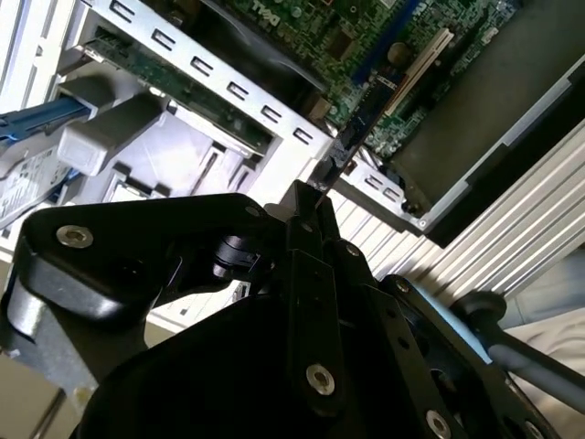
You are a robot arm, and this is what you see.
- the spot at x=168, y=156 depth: 15.2 in
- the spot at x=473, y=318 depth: 19.6 in
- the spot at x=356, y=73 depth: 13.4 in
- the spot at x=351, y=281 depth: 4.1 in
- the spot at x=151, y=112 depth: 13.6 in
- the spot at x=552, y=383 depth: 16.8 in
